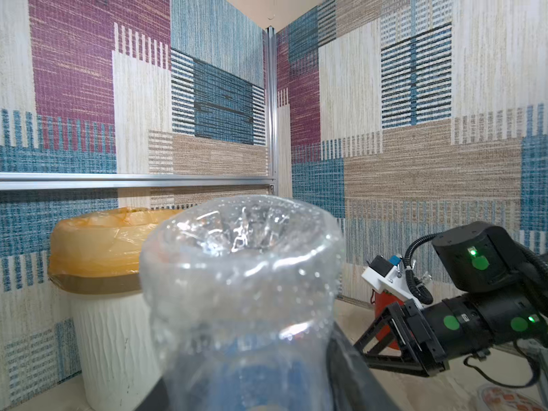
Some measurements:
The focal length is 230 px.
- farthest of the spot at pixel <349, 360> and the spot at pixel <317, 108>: the spot at pixel <317, 108>
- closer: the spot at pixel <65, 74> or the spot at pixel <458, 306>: the spot at pixel <458, 306>
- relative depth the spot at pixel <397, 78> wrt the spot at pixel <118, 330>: 0.280 m
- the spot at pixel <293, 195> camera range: 0.914 m
